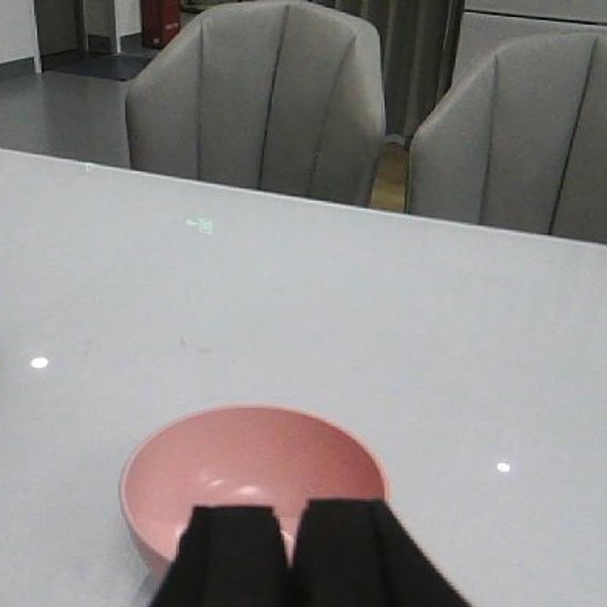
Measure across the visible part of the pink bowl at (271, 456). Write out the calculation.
Actual size ≈ 13.5 cm
Edge pixels: (122, 503), (374, 458)
Size in the image = sqrt((374 - 122)^2 + (503 - 458)^2) = 256 px
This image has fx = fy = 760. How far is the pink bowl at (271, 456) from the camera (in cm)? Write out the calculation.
Depth = focal length * actual size / size in the image = 760 * 13.5 / 256 = 40.1 cm
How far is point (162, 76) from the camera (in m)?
1.360
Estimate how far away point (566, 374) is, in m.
0.605
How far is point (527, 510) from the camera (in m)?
0.463
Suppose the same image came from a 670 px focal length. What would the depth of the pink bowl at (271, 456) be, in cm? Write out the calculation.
Depth = focal length * actual size / size in the image = 670 * 13.5 / 256 = 35.3 cm
